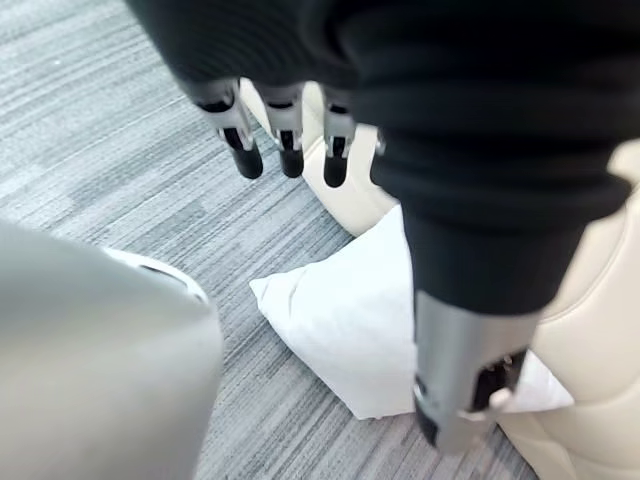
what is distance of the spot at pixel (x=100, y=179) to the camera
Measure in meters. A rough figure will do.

0.49

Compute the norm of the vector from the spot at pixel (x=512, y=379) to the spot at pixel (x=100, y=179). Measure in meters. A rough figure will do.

0.60

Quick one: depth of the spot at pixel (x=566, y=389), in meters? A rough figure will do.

0.44

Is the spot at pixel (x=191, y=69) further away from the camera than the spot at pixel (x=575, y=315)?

No.

